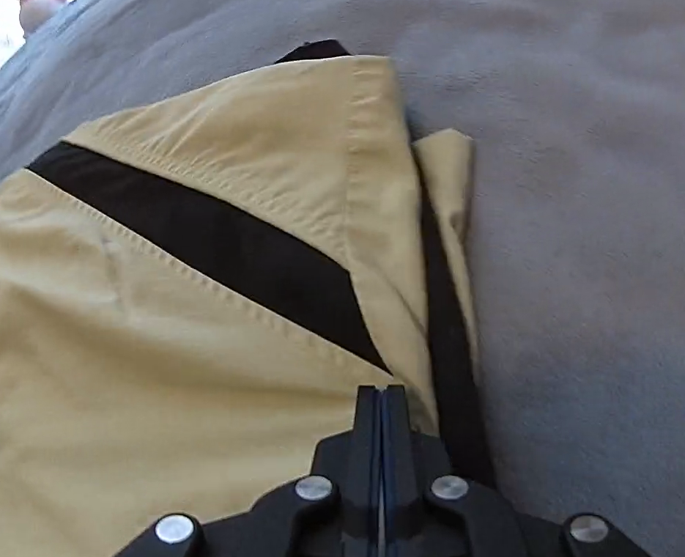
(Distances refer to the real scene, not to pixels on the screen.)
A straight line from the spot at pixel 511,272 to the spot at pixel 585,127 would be 7 cm long.
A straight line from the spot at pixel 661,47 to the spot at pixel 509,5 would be 8 cm long.
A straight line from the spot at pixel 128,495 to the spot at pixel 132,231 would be 10 cm long.
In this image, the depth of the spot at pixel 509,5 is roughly 19 cm.
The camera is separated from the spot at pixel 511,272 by 13 cm.
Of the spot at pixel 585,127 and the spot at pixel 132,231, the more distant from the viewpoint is the spot at pixel 132,231.
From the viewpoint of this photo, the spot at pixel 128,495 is 13 cm away.
